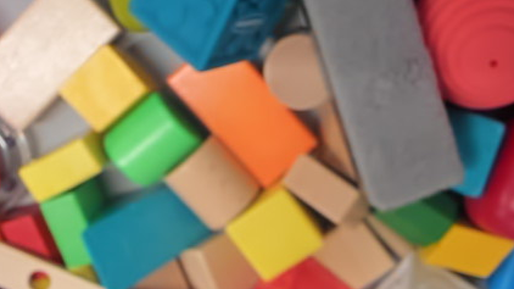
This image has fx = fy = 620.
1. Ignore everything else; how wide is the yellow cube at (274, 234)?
0.046 m
